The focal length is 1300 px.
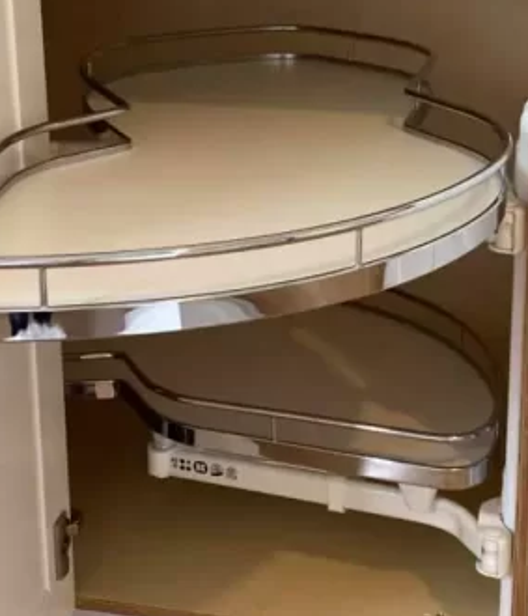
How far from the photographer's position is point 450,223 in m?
0.92

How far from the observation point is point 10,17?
1.03 meters

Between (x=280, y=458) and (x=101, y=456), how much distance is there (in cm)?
35

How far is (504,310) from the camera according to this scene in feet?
5.25

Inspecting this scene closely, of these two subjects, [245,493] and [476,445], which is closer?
[476,445]

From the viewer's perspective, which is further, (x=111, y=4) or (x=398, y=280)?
(x=111, y=4)

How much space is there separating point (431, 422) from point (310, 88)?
373 mm

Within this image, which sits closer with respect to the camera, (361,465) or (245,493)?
(361,465)

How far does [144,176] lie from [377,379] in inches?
16.6

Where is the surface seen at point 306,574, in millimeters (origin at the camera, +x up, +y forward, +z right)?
(-262, 1316, 42)

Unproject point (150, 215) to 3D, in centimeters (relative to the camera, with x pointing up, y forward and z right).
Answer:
(7, 96, -8)

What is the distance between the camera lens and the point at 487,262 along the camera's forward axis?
5.19 feet

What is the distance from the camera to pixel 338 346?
146 centimetres

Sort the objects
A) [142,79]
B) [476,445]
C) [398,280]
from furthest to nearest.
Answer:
1. [142,79]
2. [476,445]
3. [398,280]

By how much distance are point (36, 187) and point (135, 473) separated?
1.80 ft

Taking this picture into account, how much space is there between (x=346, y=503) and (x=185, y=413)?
18 centimetres

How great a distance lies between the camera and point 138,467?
152 cm

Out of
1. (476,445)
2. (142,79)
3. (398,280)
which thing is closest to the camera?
(398,280)

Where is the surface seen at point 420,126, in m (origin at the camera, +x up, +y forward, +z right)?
(0.17, 1.24, 0.15)

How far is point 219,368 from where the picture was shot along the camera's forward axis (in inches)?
55.2

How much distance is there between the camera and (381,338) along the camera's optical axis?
1480mm

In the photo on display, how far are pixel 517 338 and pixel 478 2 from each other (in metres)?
0.54

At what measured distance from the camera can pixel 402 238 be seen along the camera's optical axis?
0.91 metres
